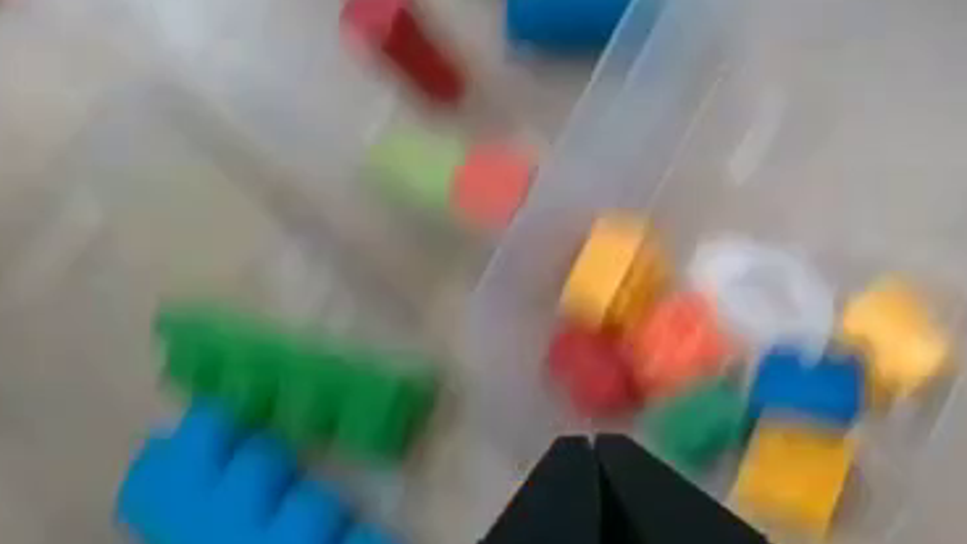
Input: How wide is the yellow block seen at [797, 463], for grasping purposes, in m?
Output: 0.032 metres
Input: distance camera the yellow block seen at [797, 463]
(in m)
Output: 0.276 metres
